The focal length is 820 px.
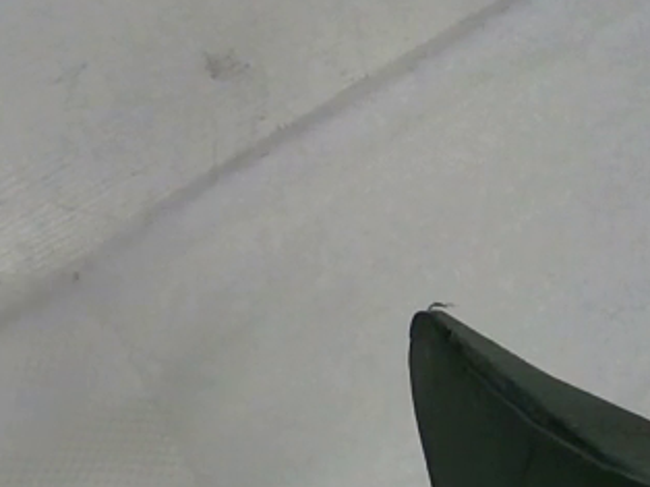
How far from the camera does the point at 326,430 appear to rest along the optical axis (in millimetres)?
349

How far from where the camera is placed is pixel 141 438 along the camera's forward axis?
0.321 m

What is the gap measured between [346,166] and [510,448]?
265 millimetres

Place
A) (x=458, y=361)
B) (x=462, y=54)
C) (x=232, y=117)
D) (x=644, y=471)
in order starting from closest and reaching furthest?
(x=644, y=471) → (x=458, y=361) → (x=232, y=117) → (x=462, y=54)

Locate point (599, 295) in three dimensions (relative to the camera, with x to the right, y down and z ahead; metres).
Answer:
(0.128, 0.024, 0.404)

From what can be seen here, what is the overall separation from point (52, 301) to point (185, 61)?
11.5 cm

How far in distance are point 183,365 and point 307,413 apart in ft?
0.188

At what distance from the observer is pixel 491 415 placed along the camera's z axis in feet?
0.359

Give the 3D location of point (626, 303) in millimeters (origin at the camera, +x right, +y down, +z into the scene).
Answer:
(142, 28, 410)

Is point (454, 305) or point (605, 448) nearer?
point (605, 448)

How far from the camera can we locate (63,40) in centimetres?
32.1

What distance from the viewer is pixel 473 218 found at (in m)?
0.381

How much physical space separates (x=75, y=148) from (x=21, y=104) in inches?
1.08

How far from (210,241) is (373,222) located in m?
0.074

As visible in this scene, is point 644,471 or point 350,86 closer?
point 644,471

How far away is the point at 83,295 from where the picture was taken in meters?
0.316

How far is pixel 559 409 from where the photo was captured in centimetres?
10.1

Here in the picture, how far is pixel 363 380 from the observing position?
14.02 inches

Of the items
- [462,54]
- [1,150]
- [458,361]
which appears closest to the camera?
[458,361]

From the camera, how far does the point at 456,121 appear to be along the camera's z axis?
0.381 metres

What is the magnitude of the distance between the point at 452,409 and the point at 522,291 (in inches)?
10.60

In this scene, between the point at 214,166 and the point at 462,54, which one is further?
the point at 462,54

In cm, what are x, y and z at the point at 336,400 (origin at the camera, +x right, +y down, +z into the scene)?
(0.4, 6.7, 35.1)
